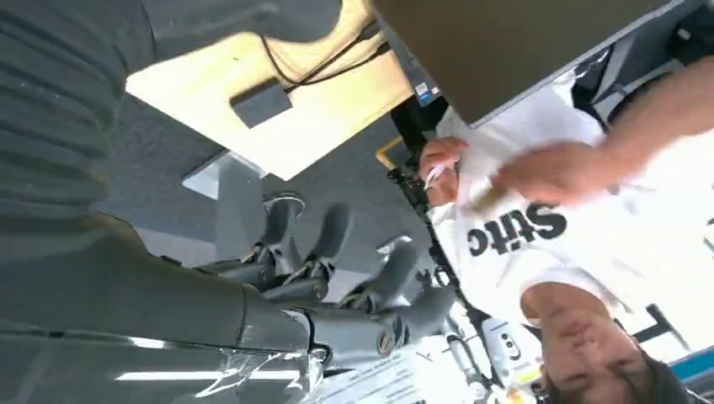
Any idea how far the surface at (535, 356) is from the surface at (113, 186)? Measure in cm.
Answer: Best guess: 208.8 centimeters.
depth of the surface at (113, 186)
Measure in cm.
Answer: 149.4 centimeters.
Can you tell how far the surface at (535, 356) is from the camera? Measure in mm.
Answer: Its depth is about 1797 millimeters.
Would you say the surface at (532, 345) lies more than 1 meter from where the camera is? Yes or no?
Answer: yes
